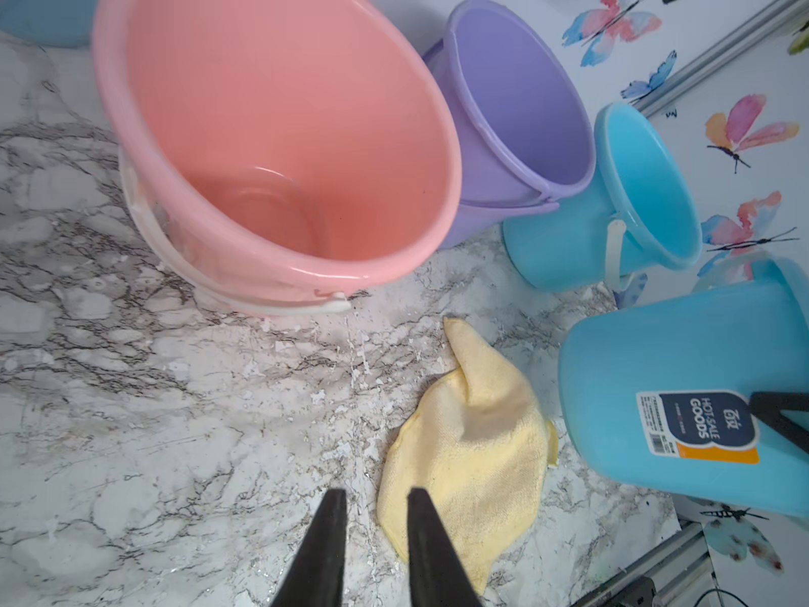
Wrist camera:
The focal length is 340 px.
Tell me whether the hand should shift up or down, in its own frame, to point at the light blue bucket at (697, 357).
Go down.
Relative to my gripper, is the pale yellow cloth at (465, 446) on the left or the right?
It's right for the pale yellow cloth at (465, 446).
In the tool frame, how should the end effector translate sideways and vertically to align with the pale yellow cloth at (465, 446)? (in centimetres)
Go 9.5 cm right and 18.4 cm down.
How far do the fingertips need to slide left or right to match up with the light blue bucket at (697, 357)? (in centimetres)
It comes to 24.7 cm right.
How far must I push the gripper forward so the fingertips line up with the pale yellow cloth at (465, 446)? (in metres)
0.187 m.
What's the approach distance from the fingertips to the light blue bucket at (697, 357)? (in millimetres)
153 mm forward.
